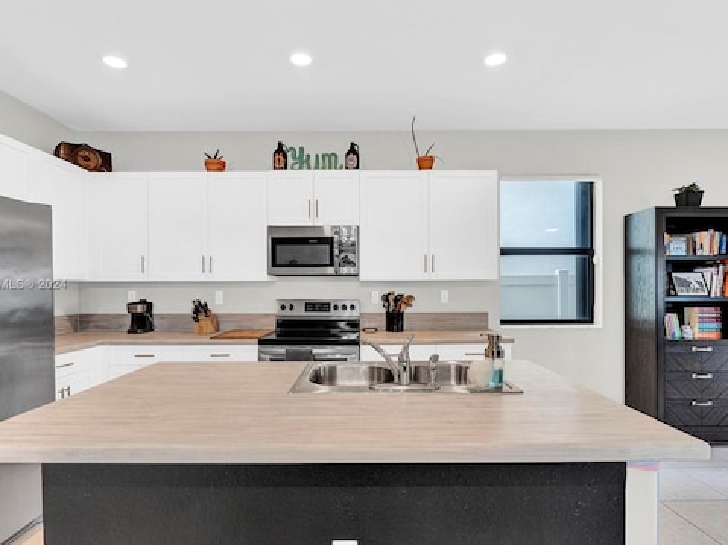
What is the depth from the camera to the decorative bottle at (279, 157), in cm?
397.3
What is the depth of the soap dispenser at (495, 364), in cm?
173.4
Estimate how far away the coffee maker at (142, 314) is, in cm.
406.2
